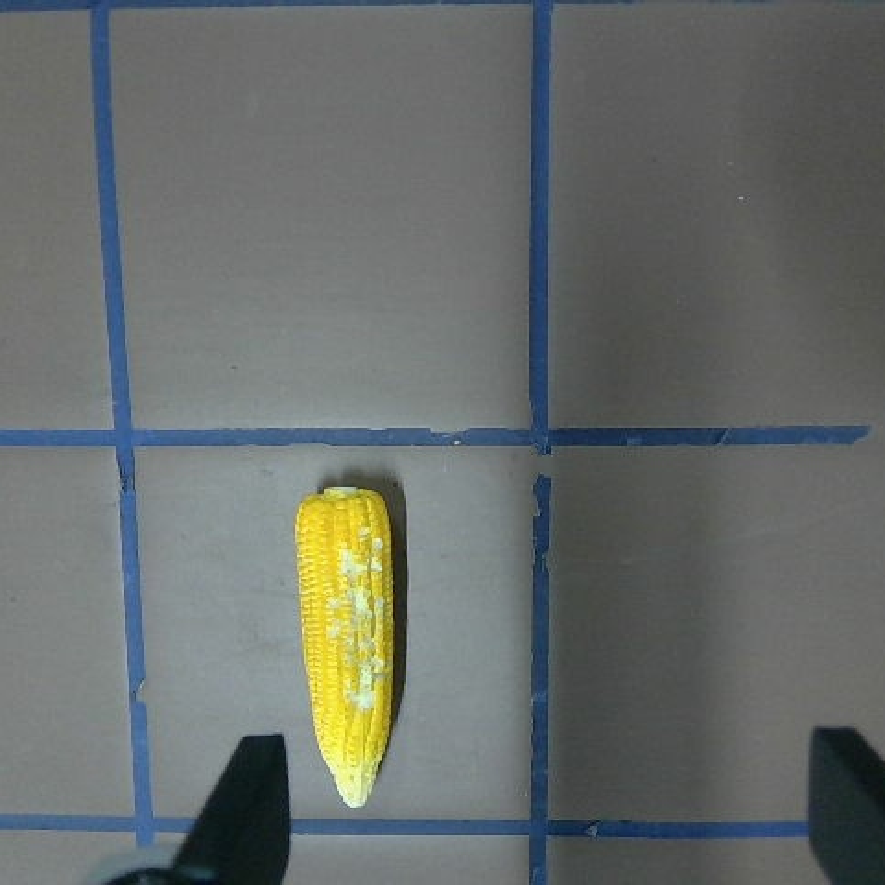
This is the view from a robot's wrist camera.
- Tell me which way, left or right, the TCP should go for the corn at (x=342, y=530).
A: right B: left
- B
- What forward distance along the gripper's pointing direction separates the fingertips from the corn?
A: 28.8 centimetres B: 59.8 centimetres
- A
